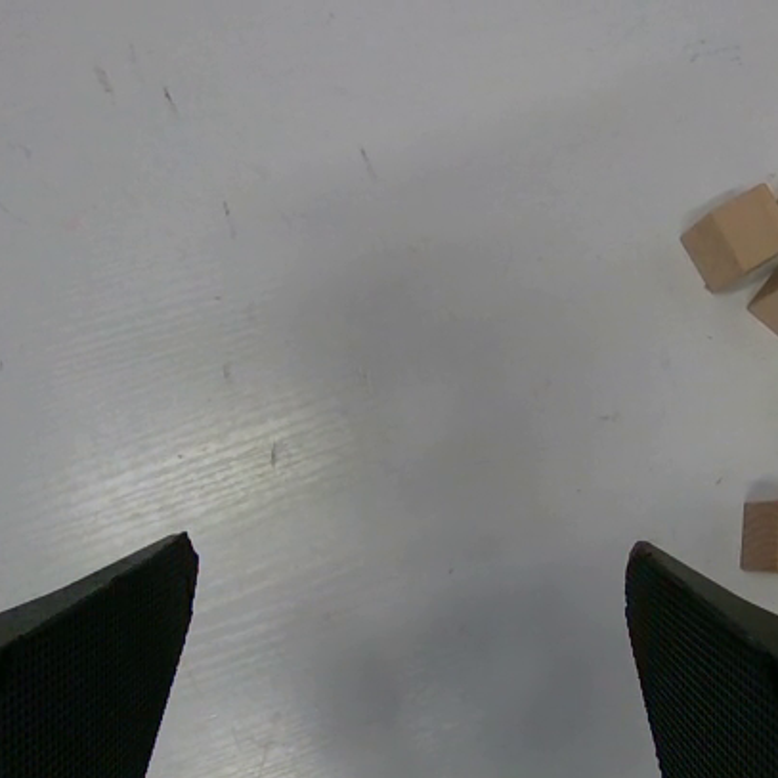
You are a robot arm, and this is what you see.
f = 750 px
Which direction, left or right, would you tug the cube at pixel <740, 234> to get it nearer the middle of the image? left
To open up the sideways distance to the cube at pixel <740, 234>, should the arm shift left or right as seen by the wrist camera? left
